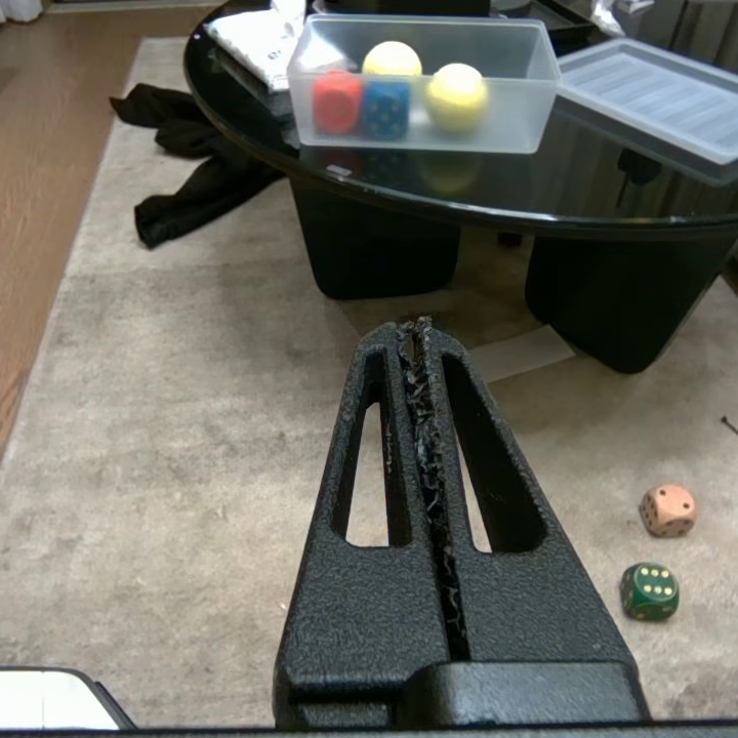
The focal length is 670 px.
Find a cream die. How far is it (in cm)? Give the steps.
Location: (666, 510)
Edge pixels: (642, 522), (694, 501)
Apparent size = √((694 - 642)² + (522 - 501)²) = 56 px
Physical size ≈ 6.4 cm
Distance from the camera = focal length · physical size / apparent size = 670 · 6.4 / 56 = 76.6 cm
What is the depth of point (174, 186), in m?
1.43
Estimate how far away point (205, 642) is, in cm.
72.8
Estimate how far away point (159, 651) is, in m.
0.72
